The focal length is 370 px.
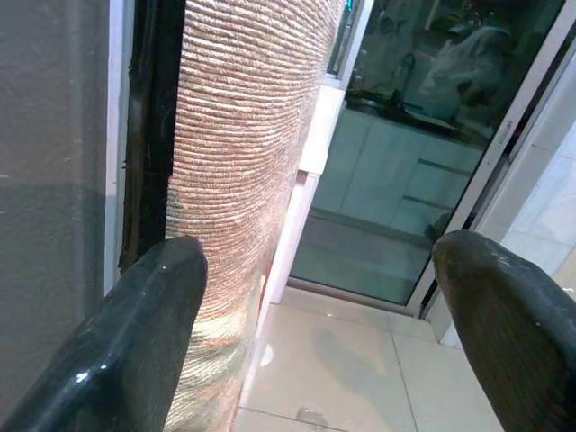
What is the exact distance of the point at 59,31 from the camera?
0.082 m

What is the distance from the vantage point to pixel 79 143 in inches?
3.84

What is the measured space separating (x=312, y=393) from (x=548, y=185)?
0.926 metres

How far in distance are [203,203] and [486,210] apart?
1.360m

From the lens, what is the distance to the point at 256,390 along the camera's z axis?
1.018 m

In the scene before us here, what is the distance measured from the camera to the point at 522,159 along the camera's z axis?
1166mm

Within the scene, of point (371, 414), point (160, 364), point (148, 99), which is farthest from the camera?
point (371, 414)

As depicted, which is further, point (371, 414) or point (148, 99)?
point (371, 414)

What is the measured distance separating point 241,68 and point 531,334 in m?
0.085

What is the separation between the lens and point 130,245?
121mm

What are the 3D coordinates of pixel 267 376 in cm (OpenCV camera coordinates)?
(-6.1, 45.8, 105.8)

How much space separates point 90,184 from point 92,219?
1.2 cm

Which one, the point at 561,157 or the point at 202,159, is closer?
the point at 202,159

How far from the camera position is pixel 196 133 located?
0.099 m

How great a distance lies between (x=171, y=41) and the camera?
0.294 feet

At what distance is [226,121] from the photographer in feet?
0.325

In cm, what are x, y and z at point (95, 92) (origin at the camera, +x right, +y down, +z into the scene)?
(-4.8, -3.1, 9.1)

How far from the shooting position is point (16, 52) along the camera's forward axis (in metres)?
0.082

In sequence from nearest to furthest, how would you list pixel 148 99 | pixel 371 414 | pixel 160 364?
pixel 160 364, pixel 148 99, pixel 371 414

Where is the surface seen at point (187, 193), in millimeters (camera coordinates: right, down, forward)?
(-30, -7, 109)

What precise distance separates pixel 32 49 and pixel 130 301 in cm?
6.3

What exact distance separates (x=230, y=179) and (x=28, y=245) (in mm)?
64
